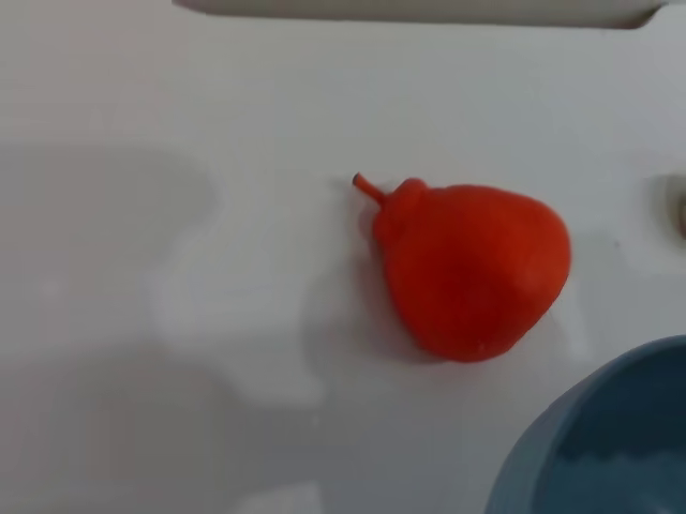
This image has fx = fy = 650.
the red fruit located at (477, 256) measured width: 7.7 cm.
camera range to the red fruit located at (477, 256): 26.8 cm.
